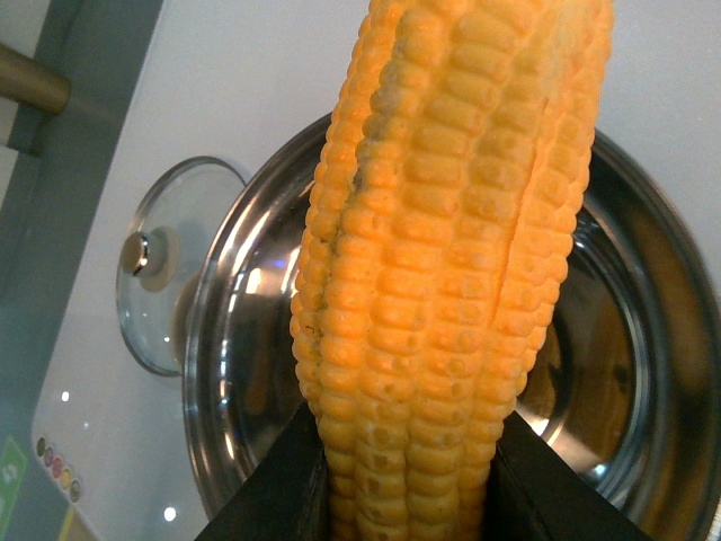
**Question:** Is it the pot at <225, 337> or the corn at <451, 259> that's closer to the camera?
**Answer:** corn

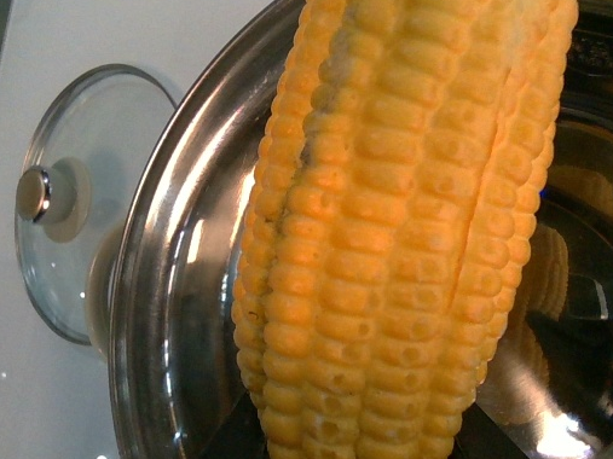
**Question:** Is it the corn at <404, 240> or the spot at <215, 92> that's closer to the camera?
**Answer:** corn at <404, 240>

